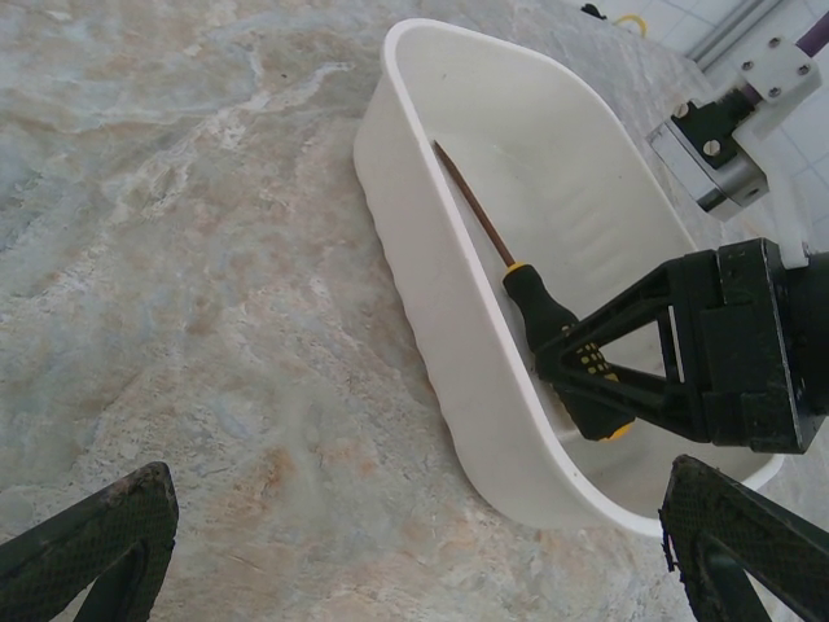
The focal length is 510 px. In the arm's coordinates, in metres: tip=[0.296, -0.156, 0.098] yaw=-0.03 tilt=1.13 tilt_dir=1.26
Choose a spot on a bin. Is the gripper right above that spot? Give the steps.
Bin: at (426, 292)
Going straight down, the gripper lands at: (274, 551)
Gap right in the image ≈ 0.040 m
Gap up in the image ≈ 0.097 m
Image right, in the arm's axes = (cos(yaw), sin(yaw)) = (cos(-0.03), sin(-0.03)) = (1.000, -0.030)
Image up, in the arm's axes = (-sin(yaw), cos(yaw)) = (0.030, 1.000)
Move = gap right × image right + gap up × image up = 0.040 × (1.000, -0.030) + 0.097 × (0.030, 1.000) = (0.043, 0.096) m
Goal = tip + move = (0.296, -0.156) + (0.043, 0.096) = (0.339, -0.060) m
Length of the move = √(0.043² + 0.096²) = 0.105 m
Lined up (within 0.02 m)? 0.105 ≥ 0.02, so no
